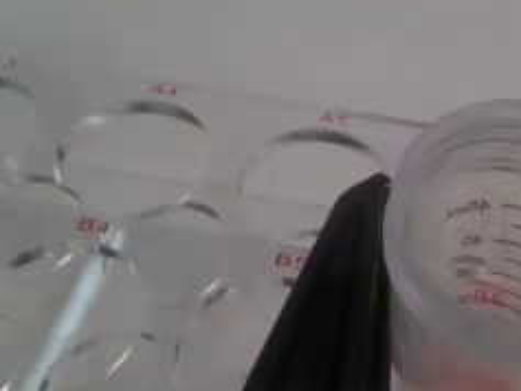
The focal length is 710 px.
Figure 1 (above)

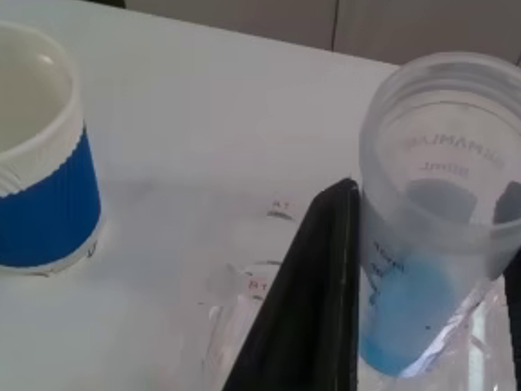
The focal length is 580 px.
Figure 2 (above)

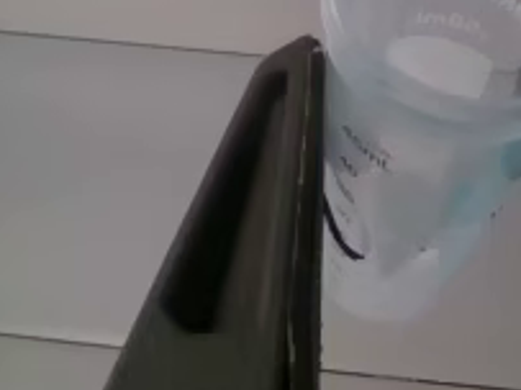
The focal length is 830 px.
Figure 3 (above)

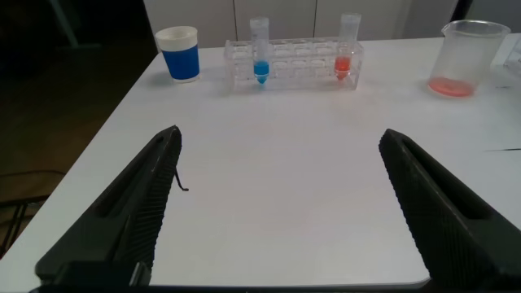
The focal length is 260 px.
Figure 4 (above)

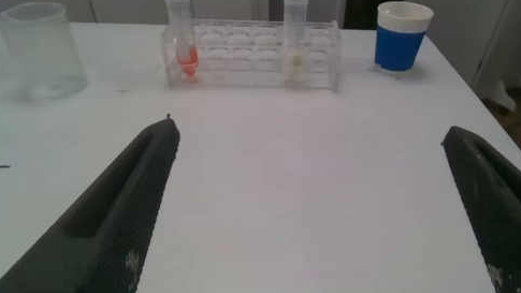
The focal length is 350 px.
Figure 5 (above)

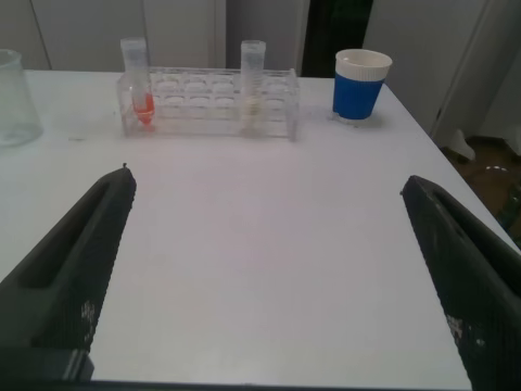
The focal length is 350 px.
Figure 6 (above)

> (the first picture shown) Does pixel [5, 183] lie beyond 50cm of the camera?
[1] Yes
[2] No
2
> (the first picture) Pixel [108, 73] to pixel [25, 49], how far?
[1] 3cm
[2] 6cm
1
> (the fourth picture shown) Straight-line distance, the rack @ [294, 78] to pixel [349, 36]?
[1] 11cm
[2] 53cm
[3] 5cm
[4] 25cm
1
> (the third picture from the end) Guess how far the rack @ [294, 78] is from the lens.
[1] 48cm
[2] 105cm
1
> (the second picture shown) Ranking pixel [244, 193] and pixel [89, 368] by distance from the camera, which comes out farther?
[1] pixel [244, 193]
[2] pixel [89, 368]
1
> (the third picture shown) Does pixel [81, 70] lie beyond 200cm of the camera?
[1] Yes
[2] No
2
